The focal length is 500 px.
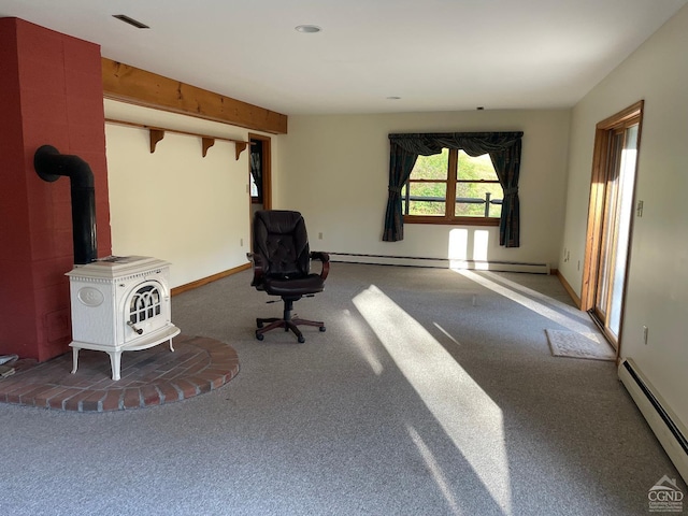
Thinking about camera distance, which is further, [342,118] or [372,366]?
[342,118]

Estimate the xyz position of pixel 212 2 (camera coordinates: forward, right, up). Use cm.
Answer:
(278, -73, 141)

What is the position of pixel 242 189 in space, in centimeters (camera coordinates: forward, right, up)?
(703, -142, 96)

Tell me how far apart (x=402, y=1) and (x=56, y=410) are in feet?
9.75

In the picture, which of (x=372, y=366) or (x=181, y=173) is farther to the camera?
(x=181, y=173)

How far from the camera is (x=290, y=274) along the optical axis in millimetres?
4453

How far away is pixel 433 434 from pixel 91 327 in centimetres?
213

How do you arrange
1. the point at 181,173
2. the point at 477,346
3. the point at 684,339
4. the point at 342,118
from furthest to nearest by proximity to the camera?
1. the point at 342,118
2. the point at 181,173
3. the point at 477,346
4. the point at 684,339

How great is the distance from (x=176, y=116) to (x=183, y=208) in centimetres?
100

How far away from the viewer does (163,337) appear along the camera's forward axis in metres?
3.34

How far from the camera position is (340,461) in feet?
7.82

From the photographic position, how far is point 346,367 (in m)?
3.60

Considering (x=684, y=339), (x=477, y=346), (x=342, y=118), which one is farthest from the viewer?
(x=342, y=118)

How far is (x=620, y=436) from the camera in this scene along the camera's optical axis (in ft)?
8.67

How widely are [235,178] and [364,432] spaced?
16.1 feet

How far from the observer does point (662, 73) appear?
3.11m

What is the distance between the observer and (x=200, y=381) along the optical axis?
3150mm

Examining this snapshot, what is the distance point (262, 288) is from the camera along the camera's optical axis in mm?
4113

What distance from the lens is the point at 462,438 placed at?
2617mm

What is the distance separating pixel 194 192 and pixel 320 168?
8.31ft

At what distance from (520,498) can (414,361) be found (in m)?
1.63

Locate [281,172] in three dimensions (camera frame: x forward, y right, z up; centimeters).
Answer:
(812, -102, 138)

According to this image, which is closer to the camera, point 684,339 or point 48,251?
point 684,339
